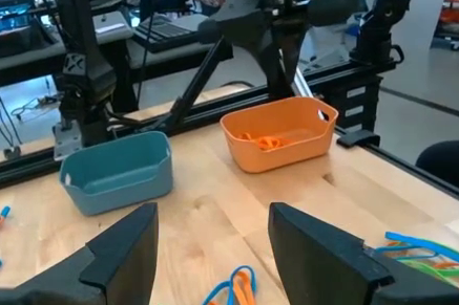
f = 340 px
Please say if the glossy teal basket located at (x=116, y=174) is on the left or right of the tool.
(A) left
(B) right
(A) left
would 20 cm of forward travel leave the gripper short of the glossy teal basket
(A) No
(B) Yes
(B) Yes
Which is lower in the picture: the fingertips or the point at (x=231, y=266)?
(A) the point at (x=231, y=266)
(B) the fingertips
(A) the point at (x=231, y=266)
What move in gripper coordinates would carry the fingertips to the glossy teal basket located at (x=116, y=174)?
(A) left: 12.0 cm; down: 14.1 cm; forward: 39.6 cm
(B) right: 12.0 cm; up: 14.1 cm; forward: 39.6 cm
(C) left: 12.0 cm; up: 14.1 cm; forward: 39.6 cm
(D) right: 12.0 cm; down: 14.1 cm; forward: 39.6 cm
(A) left: 12.0 cm; down: 14.1 cm; forward: 39.6 cm
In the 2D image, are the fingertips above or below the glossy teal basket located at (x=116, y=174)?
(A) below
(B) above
(A) below
